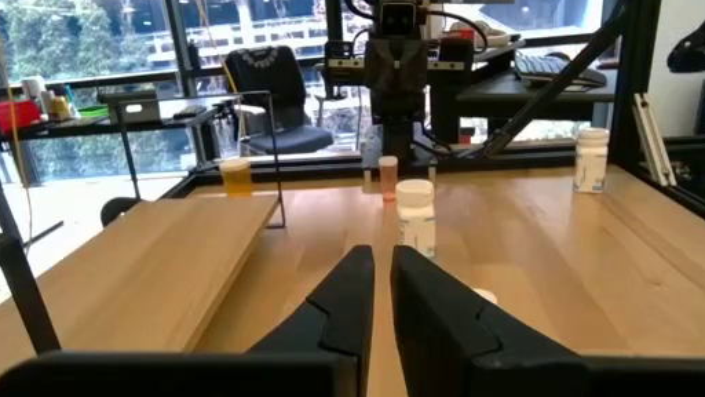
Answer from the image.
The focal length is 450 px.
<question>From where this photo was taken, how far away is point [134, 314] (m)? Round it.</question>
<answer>0.35</answer>
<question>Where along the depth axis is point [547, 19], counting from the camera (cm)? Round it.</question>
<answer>326</answer>
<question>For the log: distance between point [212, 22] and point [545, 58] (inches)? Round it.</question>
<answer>110</answer>
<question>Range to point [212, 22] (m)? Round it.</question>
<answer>3.34</answer>
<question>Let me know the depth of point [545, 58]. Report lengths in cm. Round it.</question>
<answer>127</answer>
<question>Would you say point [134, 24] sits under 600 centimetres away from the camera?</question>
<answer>Yes.</answer>
